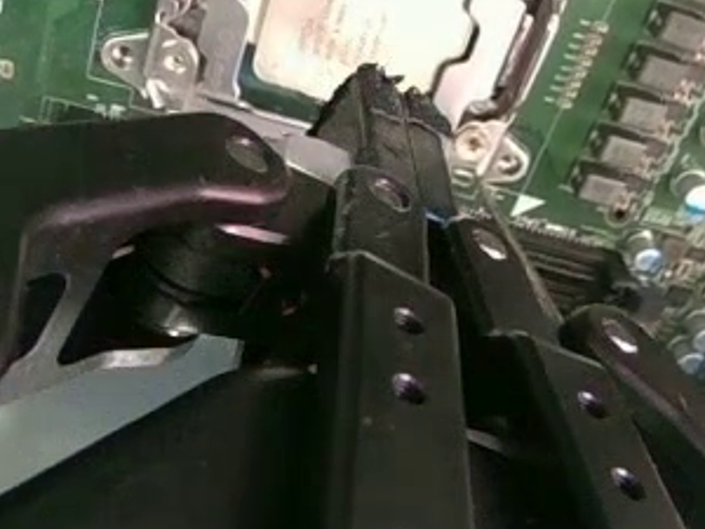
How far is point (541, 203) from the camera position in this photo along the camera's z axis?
231 millimetres

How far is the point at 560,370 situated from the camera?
9.9 centimetres

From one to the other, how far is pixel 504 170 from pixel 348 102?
0.08 m

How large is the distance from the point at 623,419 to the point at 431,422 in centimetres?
2.6

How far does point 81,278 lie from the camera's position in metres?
0.09

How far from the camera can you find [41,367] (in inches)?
3.69

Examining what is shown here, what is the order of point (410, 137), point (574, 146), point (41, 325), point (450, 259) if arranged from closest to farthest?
point (41, 325) < point (450, 259) < point (410, 137) < point (574, 146)

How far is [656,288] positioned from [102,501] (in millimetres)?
203

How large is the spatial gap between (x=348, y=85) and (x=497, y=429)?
7.6cm

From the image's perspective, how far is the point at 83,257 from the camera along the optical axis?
0.298 feet

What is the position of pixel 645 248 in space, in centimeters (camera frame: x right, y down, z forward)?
(7.1, -0.4, 23.1)

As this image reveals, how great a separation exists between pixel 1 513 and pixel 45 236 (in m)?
0.03

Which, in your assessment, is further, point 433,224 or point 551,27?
point 551,27

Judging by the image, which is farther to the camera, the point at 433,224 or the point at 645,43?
the point at 645,43

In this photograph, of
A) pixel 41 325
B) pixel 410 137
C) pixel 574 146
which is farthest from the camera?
pixel 574 146

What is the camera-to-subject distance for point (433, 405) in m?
0.08

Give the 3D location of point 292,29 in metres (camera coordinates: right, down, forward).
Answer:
(-0.013, -0.050, 0.195)

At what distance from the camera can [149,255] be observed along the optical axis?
105 millimetres

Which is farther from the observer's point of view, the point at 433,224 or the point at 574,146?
the point at 574,146

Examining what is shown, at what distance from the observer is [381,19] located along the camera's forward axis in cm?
19.4

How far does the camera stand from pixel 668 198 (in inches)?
9.10

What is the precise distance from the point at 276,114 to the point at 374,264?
0.12m

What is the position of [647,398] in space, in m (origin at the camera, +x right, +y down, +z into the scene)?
(0.034, 0.015, 0.110)
